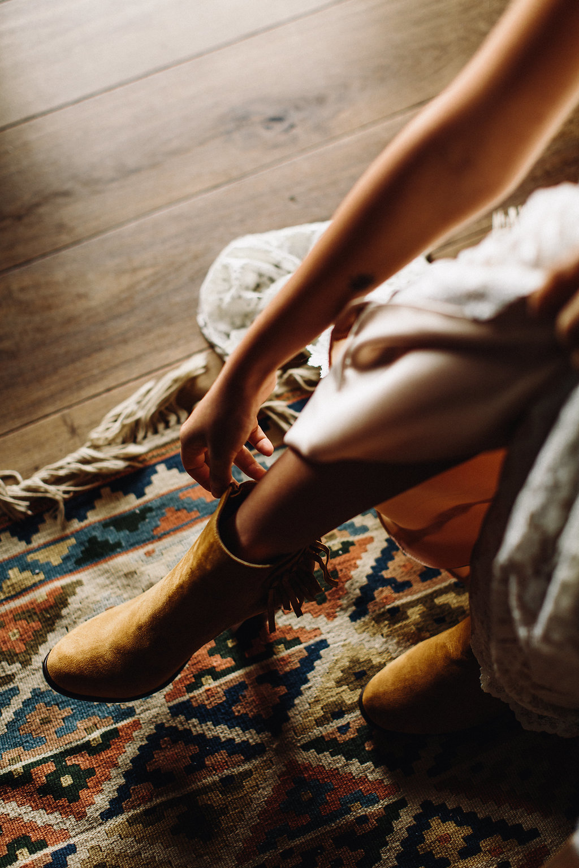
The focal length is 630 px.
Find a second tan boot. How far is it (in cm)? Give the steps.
Position in the image: (431, 688)
Edges: (361, 710), (479, 673)
Size in the image = sqrt((479 - 361)**2 + (710 - 673)**2) = 124 px
Physical size ~ 11.6 cm
Depth = focal length * physical size / size in the image = 630 * 11.6 / 124 = 58.9 cm
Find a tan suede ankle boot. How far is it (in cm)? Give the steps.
Position in the image: (178, 615)
Edges: (50, 686), (319, 542)
Size in the image = sqrt((319 - 50)**2 + (686 - 542)**2) = 305 px
Physical size ~ 24.9 cm
Depth = focal length * physical size / size in the image = 630 * 24.9 / 305 = 51.4 cm
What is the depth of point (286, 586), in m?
0.49
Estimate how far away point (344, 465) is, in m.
0.39
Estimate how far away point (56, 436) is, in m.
0.76
